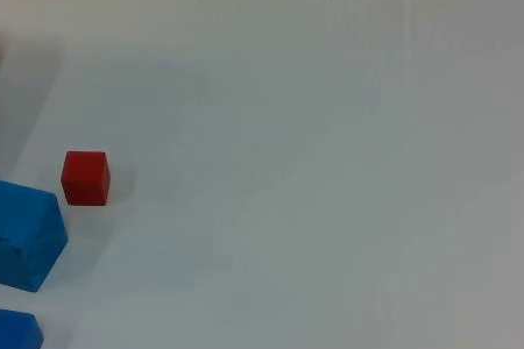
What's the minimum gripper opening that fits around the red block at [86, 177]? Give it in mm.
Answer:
36 millimeters.
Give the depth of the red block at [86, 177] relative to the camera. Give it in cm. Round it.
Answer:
52 centimeters.
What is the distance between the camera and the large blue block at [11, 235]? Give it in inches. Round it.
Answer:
18 inches.
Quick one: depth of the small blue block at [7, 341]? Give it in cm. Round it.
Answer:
43 centimeters.
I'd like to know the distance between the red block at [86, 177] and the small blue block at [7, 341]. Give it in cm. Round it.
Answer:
14 centimeters.
